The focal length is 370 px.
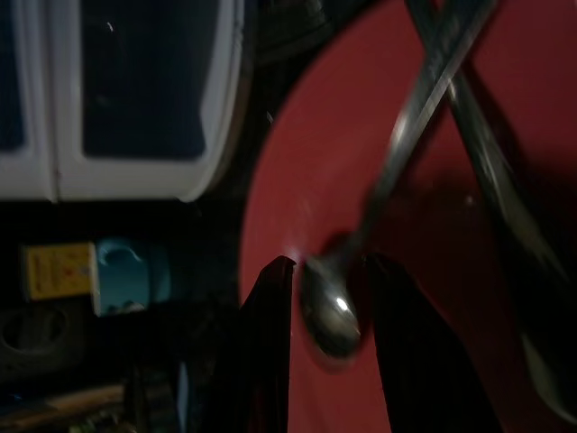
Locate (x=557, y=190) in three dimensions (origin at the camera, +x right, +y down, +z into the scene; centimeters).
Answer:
(5.9, -0.5, 8.3)

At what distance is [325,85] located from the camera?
0.487 feet

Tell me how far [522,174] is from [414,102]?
36 mm

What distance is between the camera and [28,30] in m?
0.171

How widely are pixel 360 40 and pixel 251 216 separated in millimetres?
114

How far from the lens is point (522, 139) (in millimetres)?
87

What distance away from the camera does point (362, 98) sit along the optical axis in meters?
0.133

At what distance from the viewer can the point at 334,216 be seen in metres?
0.163

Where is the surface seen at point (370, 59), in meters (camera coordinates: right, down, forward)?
(0.026, -0.053, 0.124)

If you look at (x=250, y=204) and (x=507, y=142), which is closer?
(x=507, y=142)

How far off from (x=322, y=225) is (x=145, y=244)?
318 millimetres

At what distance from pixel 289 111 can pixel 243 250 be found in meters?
0.087

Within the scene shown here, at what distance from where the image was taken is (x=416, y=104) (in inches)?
4.18

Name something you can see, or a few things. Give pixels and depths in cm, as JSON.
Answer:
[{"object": "spoon", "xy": [405, 138], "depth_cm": 11.2}]

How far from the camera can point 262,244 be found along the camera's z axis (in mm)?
207

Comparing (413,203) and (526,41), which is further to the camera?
(413,203)

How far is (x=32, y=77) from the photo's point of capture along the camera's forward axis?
181 mm

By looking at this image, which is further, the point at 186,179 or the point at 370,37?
the point at 186,179
